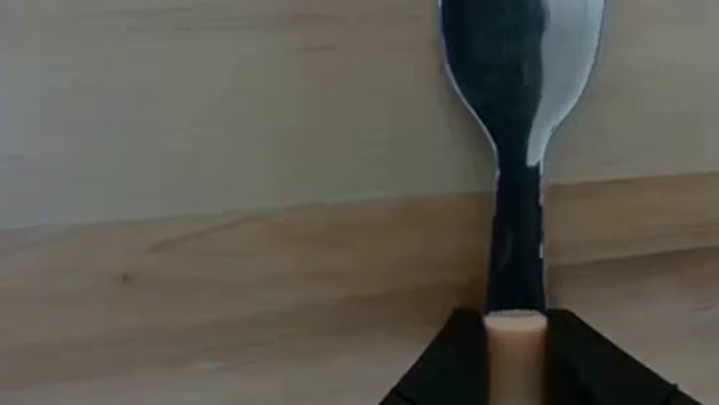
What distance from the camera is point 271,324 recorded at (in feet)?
0.338

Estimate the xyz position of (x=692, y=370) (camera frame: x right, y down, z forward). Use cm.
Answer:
(5.9, 3.0, 10.6)

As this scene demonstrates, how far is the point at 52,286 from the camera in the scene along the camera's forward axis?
101 millimetres

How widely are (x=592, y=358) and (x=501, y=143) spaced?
32mm

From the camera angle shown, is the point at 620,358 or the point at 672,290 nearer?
the point at 620,358

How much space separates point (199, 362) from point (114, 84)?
0.043m

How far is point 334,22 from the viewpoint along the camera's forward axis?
89 millimetres

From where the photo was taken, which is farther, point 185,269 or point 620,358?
point 185,269

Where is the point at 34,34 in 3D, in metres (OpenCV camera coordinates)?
(-0.041, -0.021, 0.091)

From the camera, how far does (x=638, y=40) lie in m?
0.089

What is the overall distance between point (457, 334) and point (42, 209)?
0.061 m

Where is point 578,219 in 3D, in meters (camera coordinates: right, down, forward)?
(0.035, 0.003, 0.098)

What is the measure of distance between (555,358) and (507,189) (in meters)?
0.025

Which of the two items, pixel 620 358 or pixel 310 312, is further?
pixel 310 312

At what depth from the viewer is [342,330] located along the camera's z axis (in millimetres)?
103

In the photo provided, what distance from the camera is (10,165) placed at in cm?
9.6

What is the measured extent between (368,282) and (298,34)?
0.038 metres

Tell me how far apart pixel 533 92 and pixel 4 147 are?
7.2 cm

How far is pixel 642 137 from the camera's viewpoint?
94mm

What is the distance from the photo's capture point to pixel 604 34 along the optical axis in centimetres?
8.9

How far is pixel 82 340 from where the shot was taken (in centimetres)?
10.4
